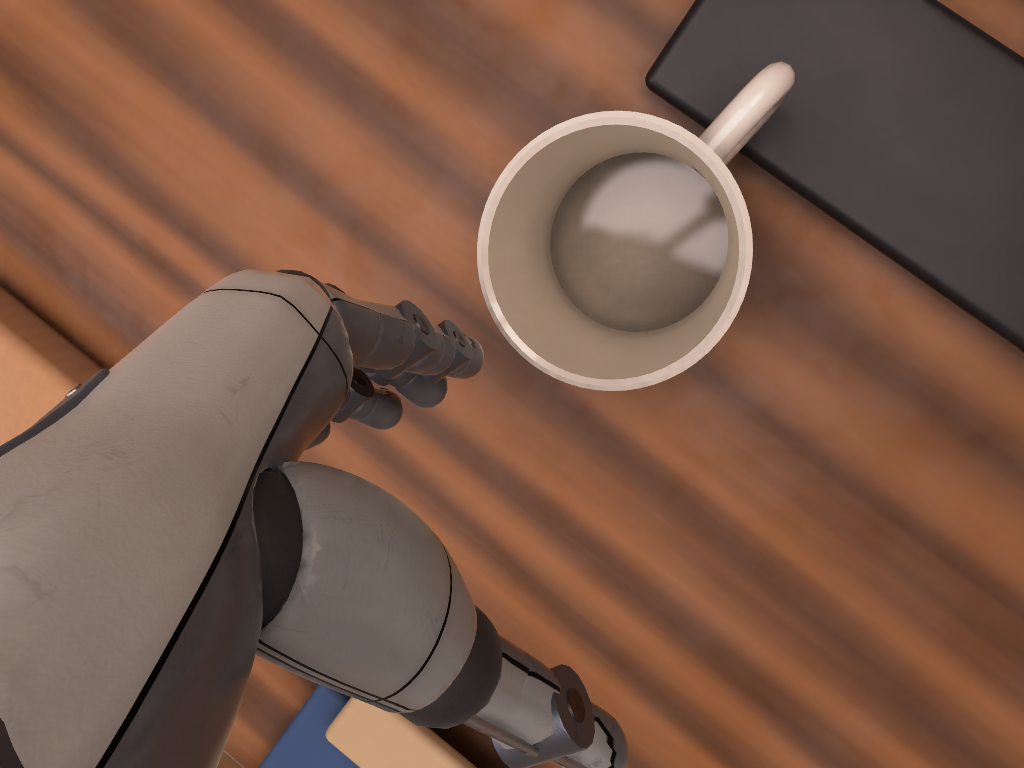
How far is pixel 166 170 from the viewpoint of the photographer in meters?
0.37

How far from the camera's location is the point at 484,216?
232 mm

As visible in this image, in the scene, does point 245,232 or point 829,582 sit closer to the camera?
point 829,582

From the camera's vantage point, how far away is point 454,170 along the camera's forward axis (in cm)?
32.5

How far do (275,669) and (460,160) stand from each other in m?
0.33

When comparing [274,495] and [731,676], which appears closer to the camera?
[274,495]

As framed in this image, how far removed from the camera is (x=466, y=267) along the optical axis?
1.100ft

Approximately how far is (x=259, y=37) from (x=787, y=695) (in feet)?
1.37

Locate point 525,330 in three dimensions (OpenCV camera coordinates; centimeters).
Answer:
(0.5, -1.9, 24.9)

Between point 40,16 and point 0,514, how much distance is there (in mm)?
417

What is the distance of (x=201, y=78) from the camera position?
0.35 m

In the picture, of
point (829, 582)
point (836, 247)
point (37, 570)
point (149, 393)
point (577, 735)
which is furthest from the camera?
point (829, 582)

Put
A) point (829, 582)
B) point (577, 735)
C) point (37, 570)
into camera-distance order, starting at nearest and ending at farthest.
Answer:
point (37, 570)
point (577, 735)
point (829, 582)

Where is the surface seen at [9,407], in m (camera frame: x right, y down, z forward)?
(-0.289, 0.014, 0.395)

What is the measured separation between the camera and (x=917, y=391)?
29.2cm

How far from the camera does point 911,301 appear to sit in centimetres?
28.5

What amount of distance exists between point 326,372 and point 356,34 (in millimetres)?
262

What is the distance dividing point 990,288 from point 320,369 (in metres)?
0.27

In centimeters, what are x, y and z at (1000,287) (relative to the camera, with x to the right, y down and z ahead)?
(18.9, -3.7, 26.5)

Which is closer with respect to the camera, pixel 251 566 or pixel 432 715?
pixel 251 566

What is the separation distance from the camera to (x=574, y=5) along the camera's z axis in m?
0.29

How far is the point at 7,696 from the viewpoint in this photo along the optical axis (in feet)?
0.20

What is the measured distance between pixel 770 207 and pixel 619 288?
71mm
